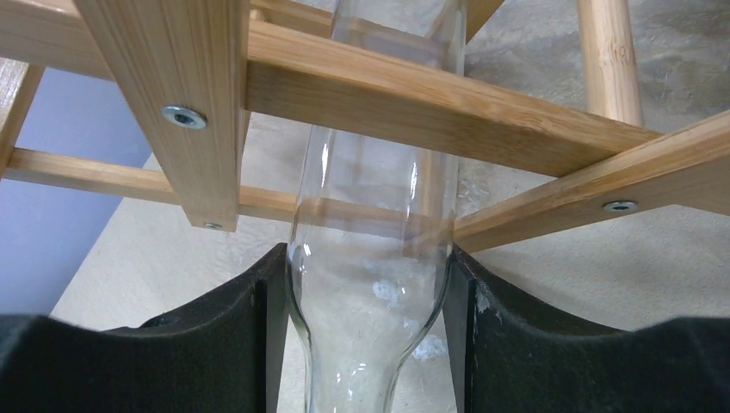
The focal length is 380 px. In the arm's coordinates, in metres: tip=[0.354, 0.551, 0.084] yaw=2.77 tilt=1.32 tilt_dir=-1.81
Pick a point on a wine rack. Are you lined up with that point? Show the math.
Wine rack: pixel (361, 86)
Where the gripper would land if lowered vertically: (367, 250)
Error right in the picture ≈ 0.040 m
Error up in the picture ≈ 0.005 m
Picture right, in the arm's axes = (cos(yaw), sin(yaw)) = (cos(2.77), sin(2.77)) = (-0.932, 0.363)
Picture up, in the arm's axes = (-sin(yaw), cos(yaw)) = (-0.363, -0.932)
Move = error right * picture right + error up * picture up = 0.040 * (-0.932, 0.363) + 0.005 * (-0.363, -0.932) = (-0.039, 0.010) m
Target = tip + move = (0.354, 0.551) + (-0.039, 0.010) = (0.315, 0.561) m
Distance to move = sqrt((-0.039)^2 + 0.010^2) = 0.040 m
Lined up (within 0.02 m)? 0.040 >= 0.02, so no
